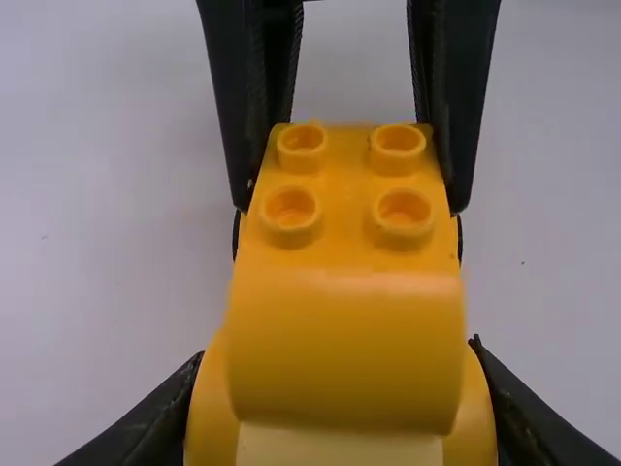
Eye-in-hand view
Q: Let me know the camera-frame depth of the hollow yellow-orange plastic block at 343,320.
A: About 5.5 centimeters
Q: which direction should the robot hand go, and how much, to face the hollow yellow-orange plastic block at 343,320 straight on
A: 0.3 centimeters right and 3.8 centimeters up
